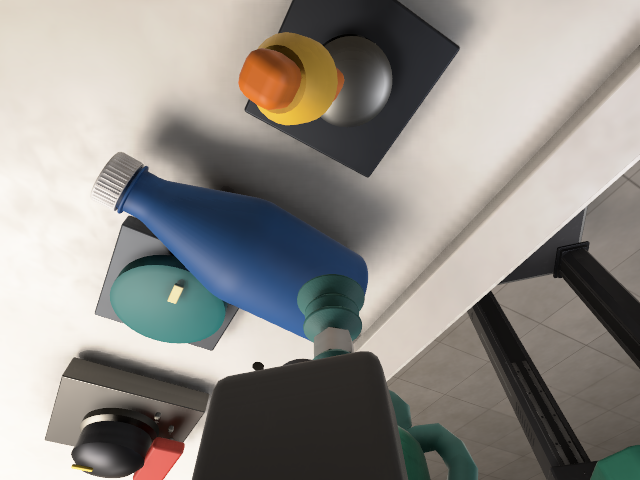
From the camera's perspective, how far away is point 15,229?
314 mm

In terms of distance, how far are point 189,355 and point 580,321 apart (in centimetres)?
205.6

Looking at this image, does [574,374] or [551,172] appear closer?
[551,172]

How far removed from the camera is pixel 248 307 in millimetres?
264

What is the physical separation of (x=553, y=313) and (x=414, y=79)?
6.448 feet

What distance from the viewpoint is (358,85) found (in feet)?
0.710

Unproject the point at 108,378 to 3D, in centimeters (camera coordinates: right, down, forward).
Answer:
(-23.9, 15.6, 40.9)

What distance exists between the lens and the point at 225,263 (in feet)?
0.792

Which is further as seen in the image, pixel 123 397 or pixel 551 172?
pixel 123 397

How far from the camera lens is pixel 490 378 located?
210.4cm

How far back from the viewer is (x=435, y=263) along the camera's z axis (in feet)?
1.109

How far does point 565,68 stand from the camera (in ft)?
0.813

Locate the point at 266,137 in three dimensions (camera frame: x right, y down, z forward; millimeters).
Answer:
(-40, -77, 271)

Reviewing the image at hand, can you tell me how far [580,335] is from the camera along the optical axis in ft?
6.219

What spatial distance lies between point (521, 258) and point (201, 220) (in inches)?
10.86

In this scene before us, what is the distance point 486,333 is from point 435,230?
2.918 ft

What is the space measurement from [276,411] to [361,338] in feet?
1.168

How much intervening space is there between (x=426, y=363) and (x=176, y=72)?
6.734 feet

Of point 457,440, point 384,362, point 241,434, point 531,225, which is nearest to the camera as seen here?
point 241,434

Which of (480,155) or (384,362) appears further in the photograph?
(384,362)

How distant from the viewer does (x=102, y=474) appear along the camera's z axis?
0.415 metres

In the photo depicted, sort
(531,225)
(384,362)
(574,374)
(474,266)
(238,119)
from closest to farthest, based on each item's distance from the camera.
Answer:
(238,119) < (531,225) < (474,266) < (384,362) < (574,374)

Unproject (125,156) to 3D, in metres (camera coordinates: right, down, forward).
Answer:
(-0.129, -0.055, 0.240)
